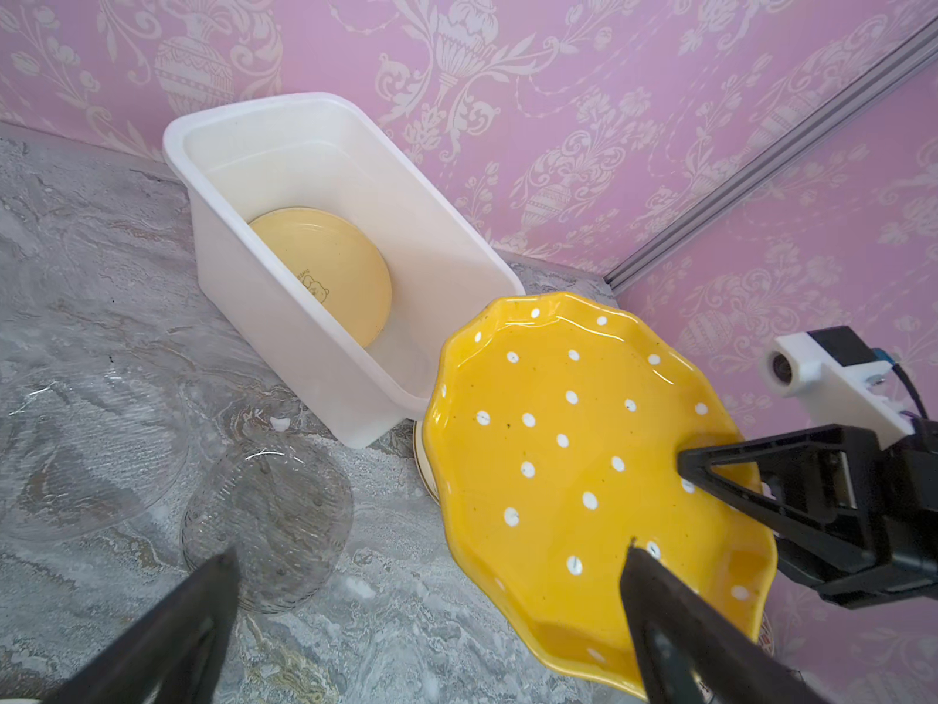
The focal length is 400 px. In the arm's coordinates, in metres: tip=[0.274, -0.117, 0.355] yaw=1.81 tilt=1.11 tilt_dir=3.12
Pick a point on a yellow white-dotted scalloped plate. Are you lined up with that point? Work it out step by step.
Yellow white-dotted scalloped plate: pixel (565, 412)
Where the gripper would land if it went straight down: (245, 610)
Gap right in the image ≈ 0.128 m
Gap up in the image ≈ 0.090 m
Image right, in the arm's axes = (cos(yaw), sin(yaw)) = (cos(1.81), sin(1.81)) = (-0.237, 0.972)
Image up, in the arm's axes = (-sin(yaw), cos(yaw)) = (-0.972, -0.237)
Move = gap right × image right + gap up × image up = 0.128 × (-0.237, 0.972) + 0.090 × (-0.972, -0.237) = (-0.118, 0.103) m
Target = tip + move = (0.274, -0.117) + (-0.118, 0.103) = (0.156, -0.014) m
Distance to move = √((-0.118)² + 0.103²) = 0.157 m
Lined up (within 0.02 m)? 0.157 ≥ 0.02, so no
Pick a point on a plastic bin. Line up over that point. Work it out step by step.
Plastic bin: pixel (264, 155)
Where the gripper would land if it went straight down: (245, 610)
Gap right in the image ≈ -0.086 m (as if seen from straight overhead; perspective puts the point's pixel right of the landing spot)
Gap up in the image ≈ 0.383 m
Image right, in the arm's axes = (cos(yaw), sin(yaw)) = (cos(1.81), sin(1.81)) = (-0.237, 0.972)
Image up, in the arm's axes = (-sin(yaw), cos(yaw)) = (-0.972, -0.237)
Move = gap right × image right + gap up × image up = -0.086 × (-0.237, 0.972) + 0.383 × (-0.972, -0.237) = (-0.352, -0.174) m
Target = tip + move = (0.274, -0.117) + (-0.352, -0.174) = (-0.078, -0.291) m
Distance to move = √((-0.352)² + (-0.174)²) = 0.393 m
Already lined up (within 0.02 m)? 0.393 ≥ 0.02, so no
